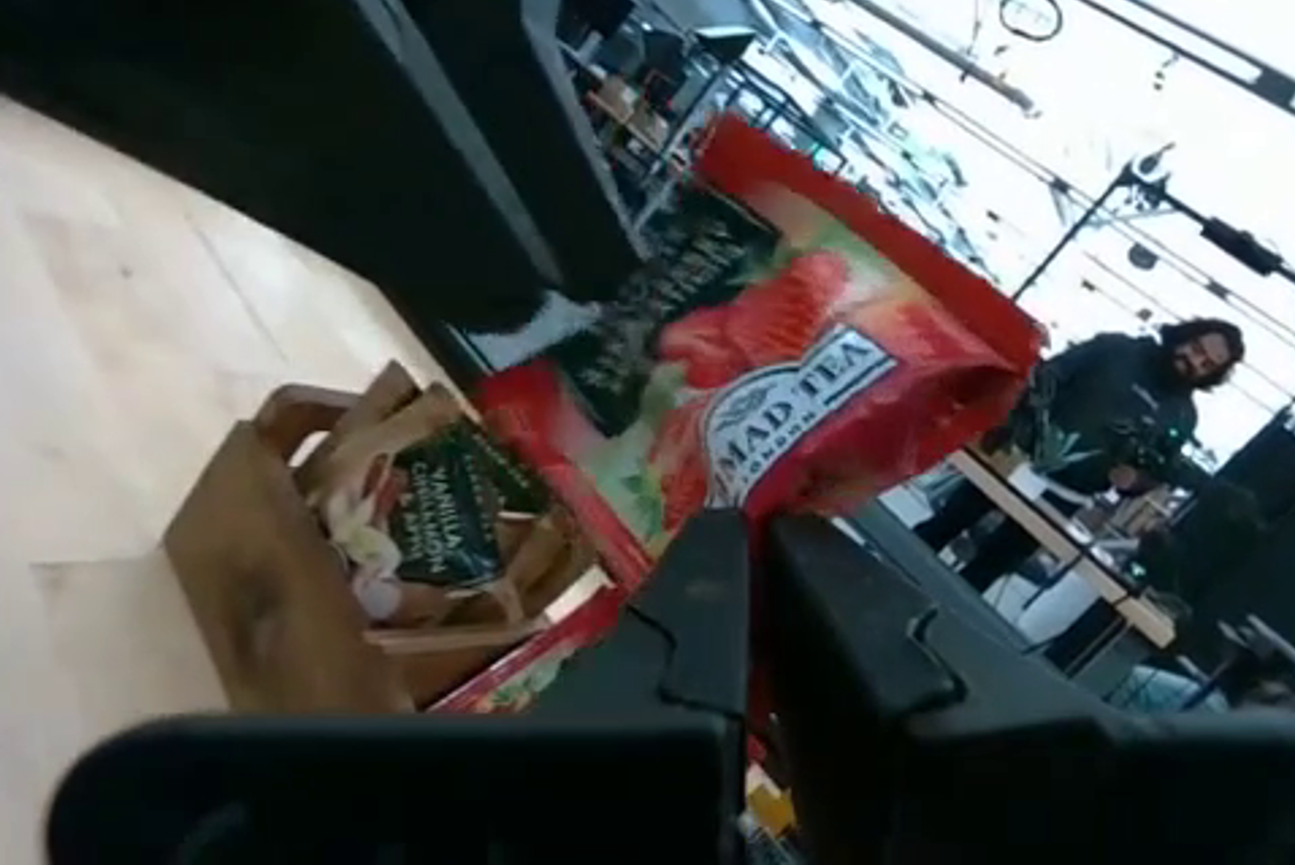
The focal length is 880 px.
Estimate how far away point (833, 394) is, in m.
0.104
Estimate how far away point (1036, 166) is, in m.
3.620
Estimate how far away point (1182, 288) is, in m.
3.257
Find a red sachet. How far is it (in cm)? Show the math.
Location: (797, 361)
Endpoints: (602, 556), (900, 226)
Apparent size = sqrt((900 - 602)^2 + (556 - 226)^2) = 445 px
Actual size ≈ 5.8 cm
Distance from the camera = focal length * actual size / apparent size = 880 * 5.8 / 445 = 11.5 cm
